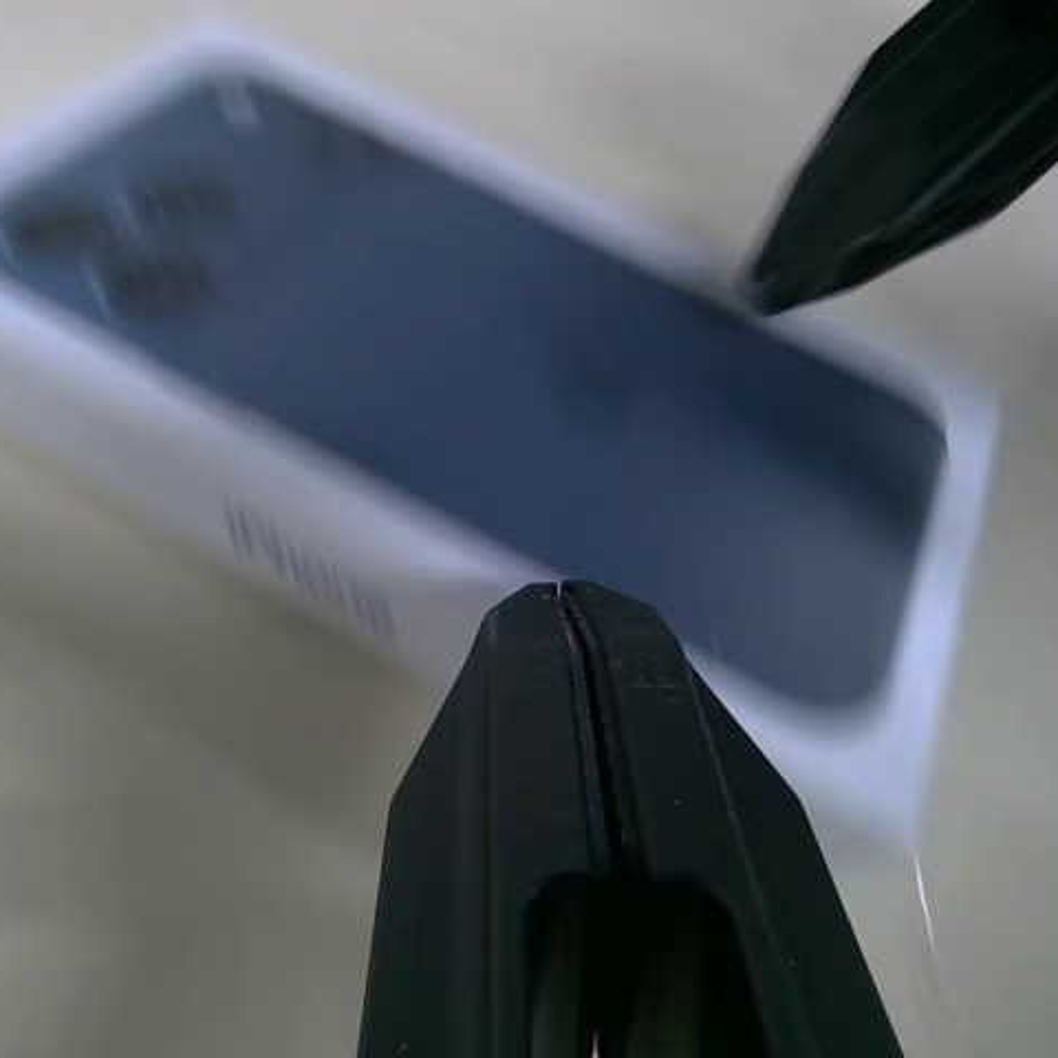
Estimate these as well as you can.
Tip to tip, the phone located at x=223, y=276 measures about 14.1 cm.
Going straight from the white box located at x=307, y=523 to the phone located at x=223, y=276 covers 4.1 cm.
